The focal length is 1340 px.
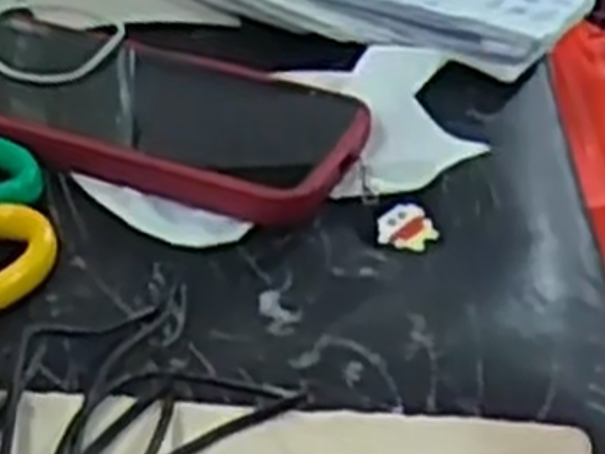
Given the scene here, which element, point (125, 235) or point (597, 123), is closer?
point (125, 235)

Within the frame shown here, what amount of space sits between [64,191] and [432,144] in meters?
0.14

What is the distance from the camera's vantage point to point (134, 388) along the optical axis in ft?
1.14

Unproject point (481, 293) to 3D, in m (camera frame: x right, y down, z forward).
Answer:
(0.057, 0.021, 0.428)

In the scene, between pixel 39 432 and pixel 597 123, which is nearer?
pixel 39 432

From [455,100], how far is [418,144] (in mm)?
49

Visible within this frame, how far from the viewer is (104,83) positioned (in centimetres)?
52.9

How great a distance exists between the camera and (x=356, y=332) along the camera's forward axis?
15.95 inches

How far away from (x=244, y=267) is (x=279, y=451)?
4.68 inches

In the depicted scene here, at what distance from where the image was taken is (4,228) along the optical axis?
0.43 meters

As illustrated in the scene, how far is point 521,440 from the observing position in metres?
0.34

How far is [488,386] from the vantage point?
1.266 ft

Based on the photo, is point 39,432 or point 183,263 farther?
point 183,263

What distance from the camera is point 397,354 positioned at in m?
0.40

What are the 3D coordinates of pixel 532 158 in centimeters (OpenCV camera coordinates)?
(8.7, -2.6, 50.4)

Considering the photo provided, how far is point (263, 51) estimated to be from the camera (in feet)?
1.89

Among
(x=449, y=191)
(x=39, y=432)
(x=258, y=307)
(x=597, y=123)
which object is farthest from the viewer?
(x=597, y=123)

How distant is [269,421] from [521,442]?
64 millimetres

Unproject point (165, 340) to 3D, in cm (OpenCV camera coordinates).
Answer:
(-4.1, 3.4, 40.6)

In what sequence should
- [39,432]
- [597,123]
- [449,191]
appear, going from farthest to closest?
[597,123] → [449,191] → [39,432]

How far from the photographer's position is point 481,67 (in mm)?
552

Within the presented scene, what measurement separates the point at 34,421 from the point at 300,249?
0.441 feet

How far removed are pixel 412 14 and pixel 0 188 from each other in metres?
0.21
